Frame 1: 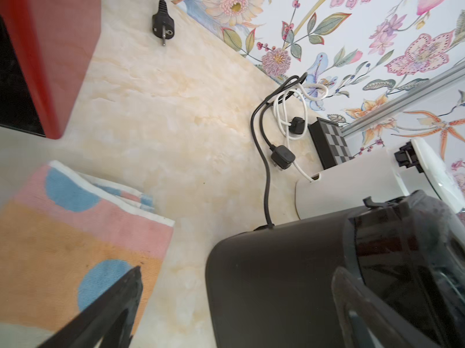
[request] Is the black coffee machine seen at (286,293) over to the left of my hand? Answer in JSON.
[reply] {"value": false}
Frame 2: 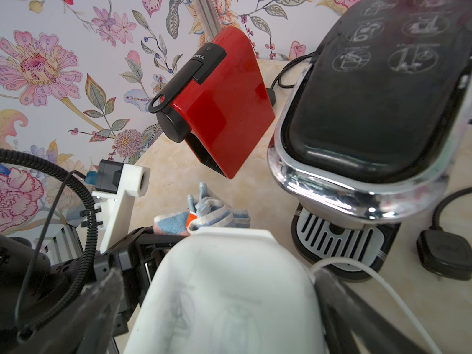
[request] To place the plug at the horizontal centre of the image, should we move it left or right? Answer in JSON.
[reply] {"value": "left"}
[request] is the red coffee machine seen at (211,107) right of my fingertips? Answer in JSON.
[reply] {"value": false}
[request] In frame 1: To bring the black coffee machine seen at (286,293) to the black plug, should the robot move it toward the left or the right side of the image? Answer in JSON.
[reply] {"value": "left"}
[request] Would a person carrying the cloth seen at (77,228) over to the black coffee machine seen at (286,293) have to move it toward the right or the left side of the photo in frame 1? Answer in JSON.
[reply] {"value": "right"}
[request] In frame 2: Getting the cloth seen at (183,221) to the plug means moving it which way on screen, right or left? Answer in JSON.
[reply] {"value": "right"}
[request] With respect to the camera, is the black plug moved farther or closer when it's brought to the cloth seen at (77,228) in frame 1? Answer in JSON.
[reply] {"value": "closer"}
